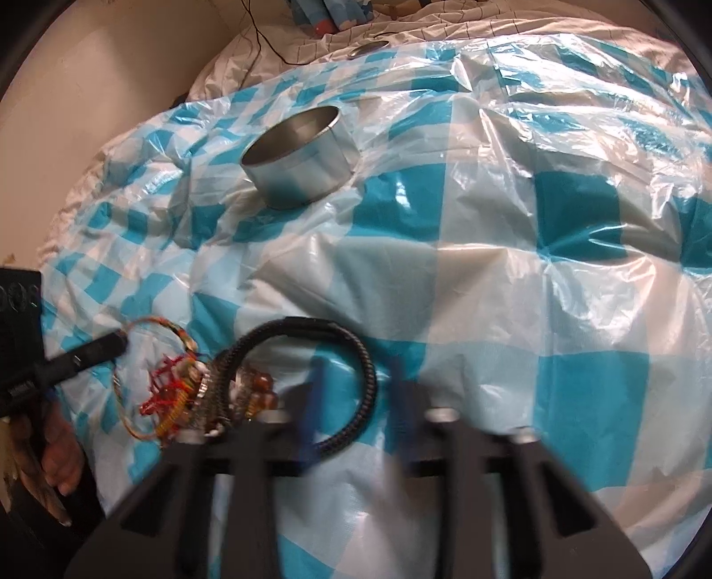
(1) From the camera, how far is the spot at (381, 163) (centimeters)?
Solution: ~18.3 centimeters
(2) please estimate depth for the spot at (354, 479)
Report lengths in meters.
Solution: ~0.087 meters
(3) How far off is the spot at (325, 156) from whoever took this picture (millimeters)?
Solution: ~182 millimeters
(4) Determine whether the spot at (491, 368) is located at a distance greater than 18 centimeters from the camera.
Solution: no
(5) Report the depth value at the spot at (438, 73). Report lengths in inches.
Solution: ~9.5 inches
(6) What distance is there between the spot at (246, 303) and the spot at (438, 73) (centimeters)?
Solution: ~33.9 centimeters
